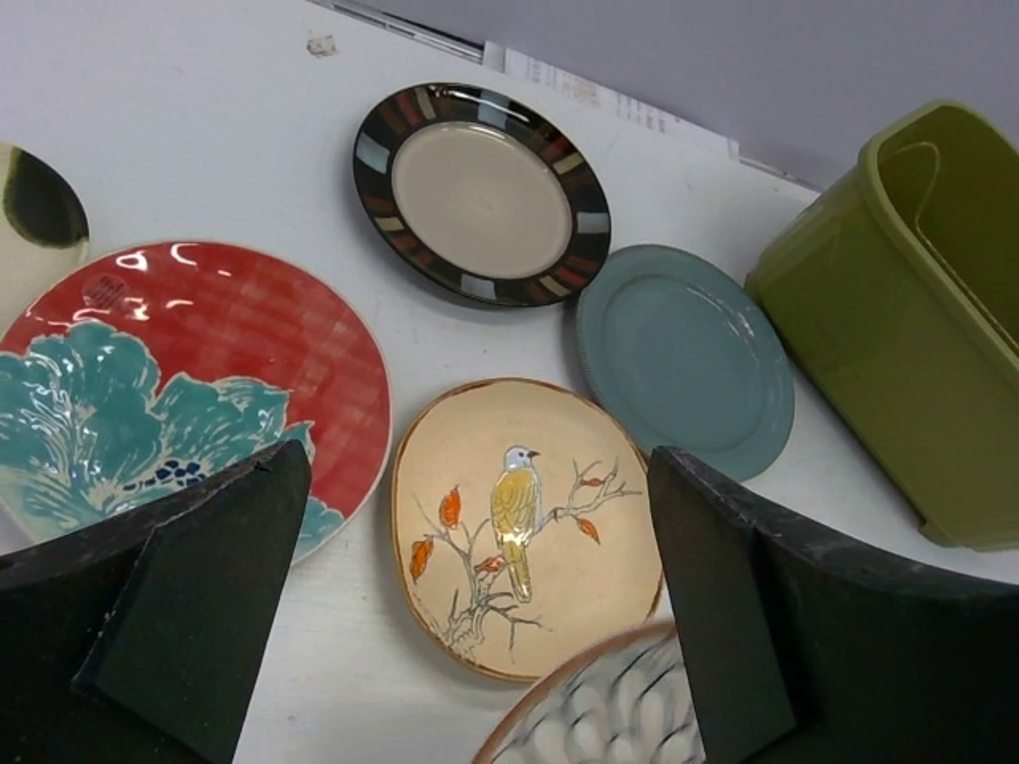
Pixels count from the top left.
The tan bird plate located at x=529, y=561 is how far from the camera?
408 mm.
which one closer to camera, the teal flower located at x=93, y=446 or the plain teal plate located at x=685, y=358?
The teal flower.
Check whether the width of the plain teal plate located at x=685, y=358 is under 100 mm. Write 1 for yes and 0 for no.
0
